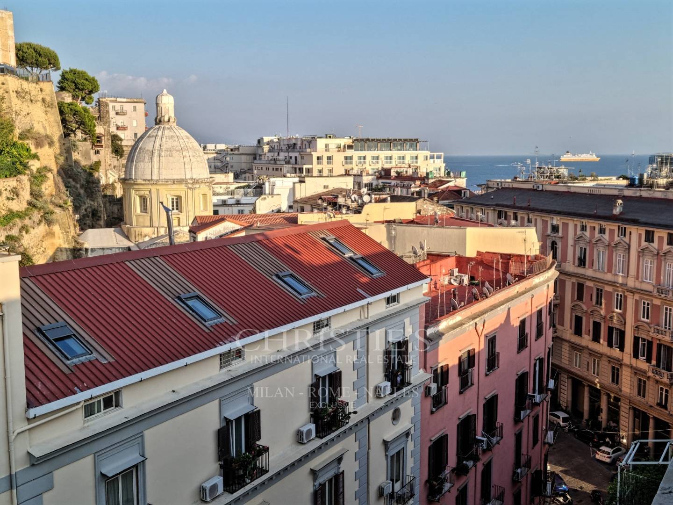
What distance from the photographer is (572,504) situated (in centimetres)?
3434

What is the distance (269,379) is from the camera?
49.0 ft

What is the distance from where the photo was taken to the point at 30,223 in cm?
4994

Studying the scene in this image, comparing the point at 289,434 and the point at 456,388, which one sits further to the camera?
the point at 456,388

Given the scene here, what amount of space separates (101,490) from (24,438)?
180 cm

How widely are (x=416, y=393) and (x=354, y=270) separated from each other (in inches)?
169

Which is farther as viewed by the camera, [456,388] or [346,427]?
[456,388]

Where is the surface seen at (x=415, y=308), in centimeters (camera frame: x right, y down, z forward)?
(235, 167, 1991)

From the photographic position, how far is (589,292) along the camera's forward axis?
46875mm

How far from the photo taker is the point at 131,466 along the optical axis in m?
11.9

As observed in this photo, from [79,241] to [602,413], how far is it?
41908 mm

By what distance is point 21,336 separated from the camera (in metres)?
10.5

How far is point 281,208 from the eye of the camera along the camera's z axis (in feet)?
209

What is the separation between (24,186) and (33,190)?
1.63 meters

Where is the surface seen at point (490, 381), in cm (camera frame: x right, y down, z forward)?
(568, 478, 2480)

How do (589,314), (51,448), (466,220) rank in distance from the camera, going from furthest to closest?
(589,314) → (466,220) → (51,448)

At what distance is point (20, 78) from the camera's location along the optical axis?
203 ft

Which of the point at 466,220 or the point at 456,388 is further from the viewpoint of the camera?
the point at 466,220

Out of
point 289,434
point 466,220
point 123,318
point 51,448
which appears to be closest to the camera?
point 51,448

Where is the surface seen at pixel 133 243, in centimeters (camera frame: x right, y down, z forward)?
(-1535, -65, 5069)

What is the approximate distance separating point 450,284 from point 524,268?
3.58 m

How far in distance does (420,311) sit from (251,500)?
322 inches

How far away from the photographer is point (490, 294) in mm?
24719
